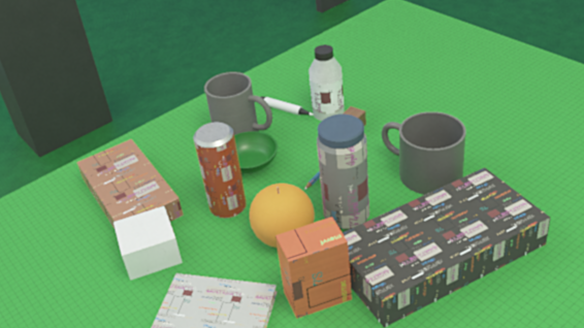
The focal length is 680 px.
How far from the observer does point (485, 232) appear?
2.715ft

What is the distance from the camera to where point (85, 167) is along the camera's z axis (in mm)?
1026

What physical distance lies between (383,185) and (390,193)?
0.020 m

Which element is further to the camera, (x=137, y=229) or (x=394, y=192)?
(x=394, y=192)

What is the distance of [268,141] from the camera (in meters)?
1.057

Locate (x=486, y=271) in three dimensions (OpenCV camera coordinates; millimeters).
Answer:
(231, 128, 834)

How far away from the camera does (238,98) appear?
103.7cm

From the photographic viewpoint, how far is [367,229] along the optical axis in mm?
849

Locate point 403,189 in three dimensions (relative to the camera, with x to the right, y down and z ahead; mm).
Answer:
(157, 35, 972)

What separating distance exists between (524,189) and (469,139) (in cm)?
12.8

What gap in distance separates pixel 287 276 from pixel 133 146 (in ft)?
1.285

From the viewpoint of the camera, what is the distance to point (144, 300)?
856 millimetres

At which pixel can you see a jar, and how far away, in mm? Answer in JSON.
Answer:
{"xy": [344, 169], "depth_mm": 850}

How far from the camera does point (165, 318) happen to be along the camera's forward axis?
816 millimetres

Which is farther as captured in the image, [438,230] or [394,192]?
[394,192]

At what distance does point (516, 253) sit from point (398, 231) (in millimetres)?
143

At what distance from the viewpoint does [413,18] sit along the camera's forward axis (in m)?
1.361

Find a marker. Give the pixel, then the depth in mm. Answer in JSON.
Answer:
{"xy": [286, 106], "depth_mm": 1139}

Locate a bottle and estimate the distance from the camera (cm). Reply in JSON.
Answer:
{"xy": [326, 84], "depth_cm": 107.1}

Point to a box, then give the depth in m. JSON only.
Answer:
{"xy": [147, 242], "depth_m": 0.868}
